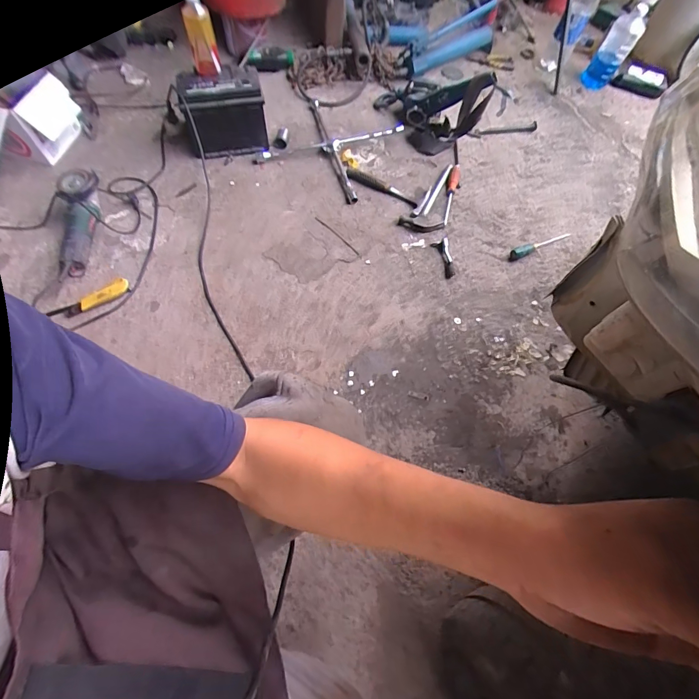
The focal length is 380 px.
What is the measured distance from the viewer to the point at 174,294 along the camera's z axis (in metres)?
0.956

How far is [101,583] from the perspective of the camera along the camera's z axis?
376 mm

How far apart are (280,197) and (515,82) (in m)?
1.086

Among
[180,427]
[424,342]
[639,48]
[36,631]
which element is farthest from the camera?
[639,48]

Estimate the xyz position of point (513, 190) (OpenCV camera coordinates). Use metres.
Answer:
(0.536, -0.521, 1.232)

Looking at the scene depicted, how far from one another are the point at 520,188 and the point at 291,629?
4.454 feet

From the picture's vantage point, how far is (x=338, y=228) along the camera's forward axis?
3.596 feet

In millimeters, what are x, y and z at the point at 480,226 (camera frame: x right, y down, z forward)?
(400, -374, 1149)

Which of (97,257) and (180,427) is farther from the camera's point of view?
(97,257)

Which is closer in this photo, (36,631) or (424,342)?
(36,631)

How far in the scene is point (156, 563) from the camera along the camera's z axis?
0.374 m

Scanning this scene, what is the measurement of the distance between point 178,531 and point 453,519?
0.938 ft

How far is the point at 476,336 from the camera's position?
97.9 centimetres

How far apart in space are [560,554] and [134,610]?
1.308 ft

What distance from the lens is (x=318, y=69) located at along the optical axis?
1.182 meters

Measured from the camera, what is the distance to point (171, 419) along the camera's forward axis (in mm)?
246

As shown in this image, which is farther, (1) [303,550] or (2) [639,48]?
(2) [639,48]

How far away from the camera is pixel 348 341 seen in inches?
37.31

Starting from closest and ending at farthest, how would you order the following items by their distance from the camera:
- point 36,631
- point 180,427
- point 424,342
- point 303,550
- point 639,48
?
point 180,427
point 36,631
point 303,550
point 424,342
point 639,48

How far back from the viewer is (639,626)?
6.02 inches

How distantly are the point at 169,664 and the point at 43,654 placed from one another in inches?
4.27

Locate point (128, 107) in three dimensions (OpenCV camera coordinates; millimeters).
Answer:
(-698, -763, 1188)

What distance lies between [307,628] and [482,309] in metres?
0.824
